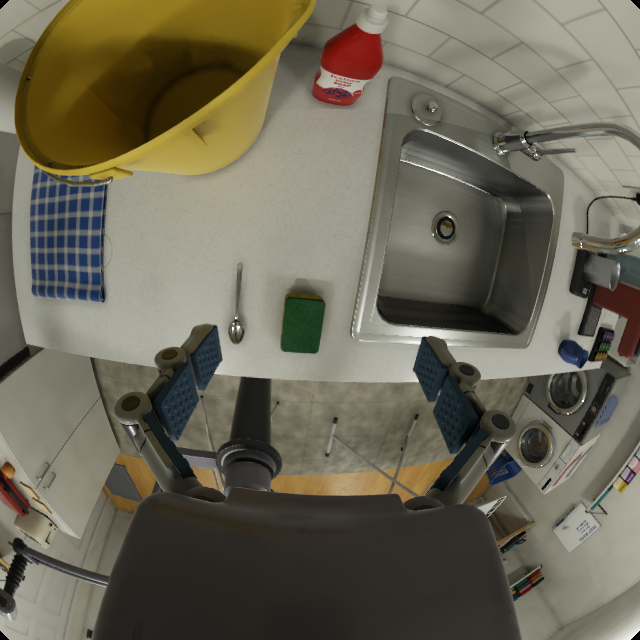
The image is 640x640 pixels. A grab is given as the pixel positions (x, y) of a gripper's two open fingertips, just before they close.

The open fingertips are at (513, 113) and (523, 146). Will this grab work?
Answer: No

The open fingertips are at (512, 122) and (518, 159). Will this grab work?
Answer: Yes

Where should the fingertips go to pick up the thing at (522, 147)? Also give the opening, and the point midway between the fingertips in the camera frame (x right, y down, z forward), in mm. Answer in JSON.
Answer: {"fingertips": [[505, 130], [523, 156]], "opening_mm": 67, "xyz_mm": [379, -343, 344]}

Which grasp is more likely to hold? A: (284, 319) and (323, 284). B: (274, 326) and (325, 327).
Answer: B

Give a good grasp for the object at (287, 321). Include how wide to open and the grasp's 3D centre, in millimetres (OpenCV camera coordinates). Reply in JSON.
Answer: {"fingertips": [[276, 319], [325, 323]], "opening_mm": 86, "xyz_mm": [-32, 3, 456]}

